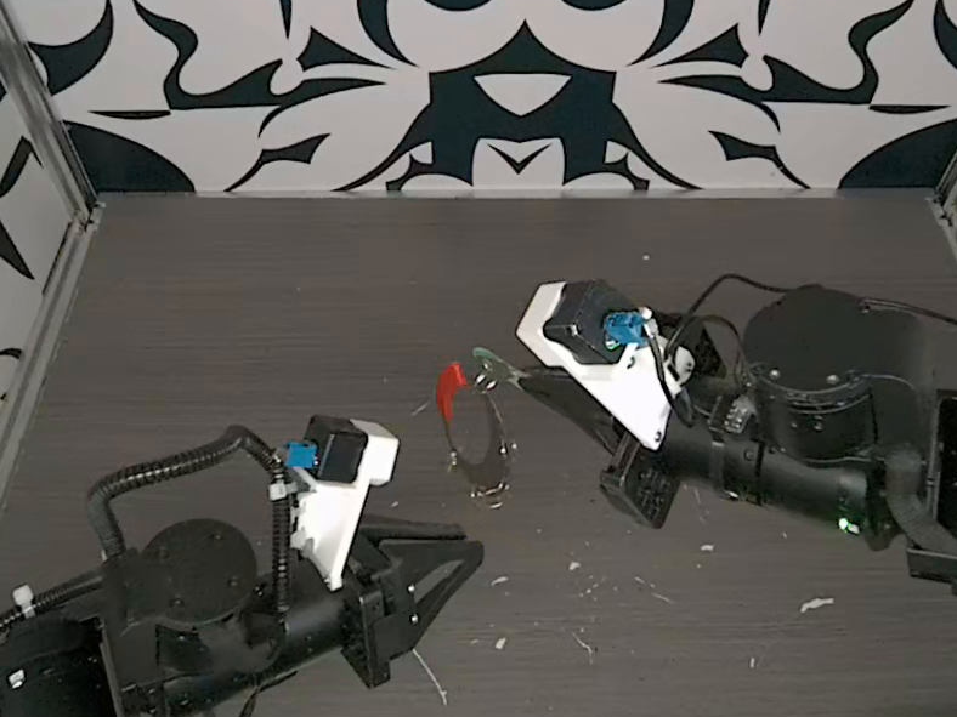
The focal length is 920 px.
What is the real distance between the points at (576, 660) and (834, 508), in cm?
51.4
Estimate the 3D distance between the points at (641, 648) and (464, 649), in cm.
16.5
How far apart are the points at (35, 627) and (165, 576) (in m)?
0.099
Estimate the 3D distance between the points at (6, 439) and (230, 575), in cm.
74.0
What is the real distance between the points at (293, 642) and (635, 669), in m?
0.449
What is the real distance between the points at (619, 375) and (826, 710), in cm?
58.3
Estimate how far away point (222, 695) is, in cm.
49.8
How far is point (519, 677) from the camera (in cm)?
83.9
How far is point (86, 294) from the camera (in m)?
1.199
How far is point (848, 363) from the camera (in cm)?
35.8
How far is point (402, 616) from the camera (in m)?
0.548
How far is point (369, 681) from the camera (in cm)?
51.7
